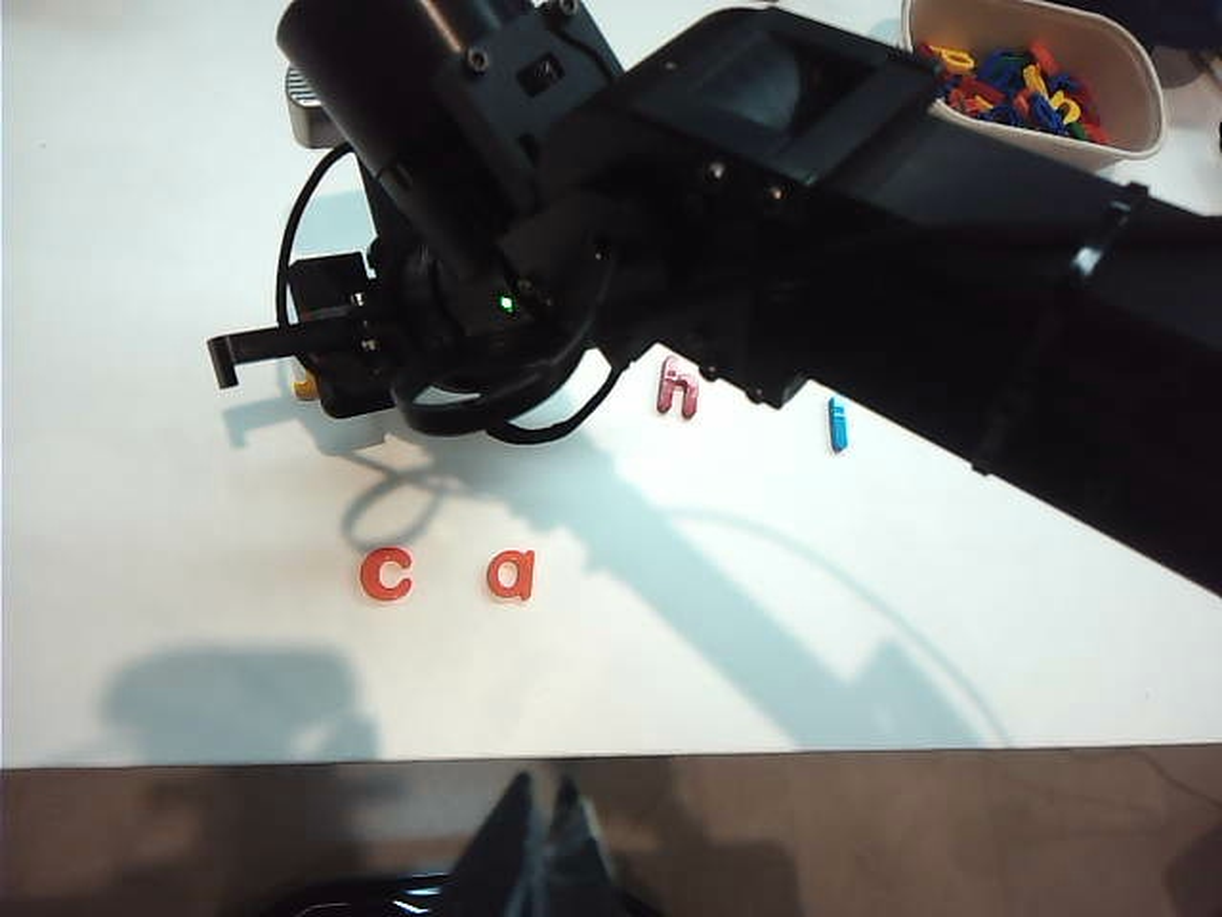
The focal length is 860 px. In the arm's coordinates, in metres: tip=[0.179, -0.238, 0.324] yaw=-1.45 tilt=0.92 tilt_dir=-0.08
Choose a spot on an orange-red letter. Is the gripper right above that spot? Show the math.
Orange-red letter: at (375, 587)
Where the gripper would land: (387, 808)
Offset right in the image: about -0.028 m
Offset up in the image: about 0.092 m
Image right, in the arm's axes = (cos(yaw), sin(yaw)) = (cos(-1.45), sin(-1.45)) = (0.121, -0.993)
Image up, in the arm's axes = (-sin(yaw), cos(yaw)) = (0.993, 0.121)
Move = offset right * image right + offset up * image up = -0.028 * (0.121, -0.993) + 0.092 * (0.993, 0.121) = (0.088, 0.039) m
Goal = tip + move = (0.179, -0.238) + (0.088, 0.039) = (0.267, -0.199) m
Length of the move = sqrt(0.088^2 + 0.039^2) = 0.096 m
Lined up (within 0.02 m)? 0.096 >= 0.02, so no
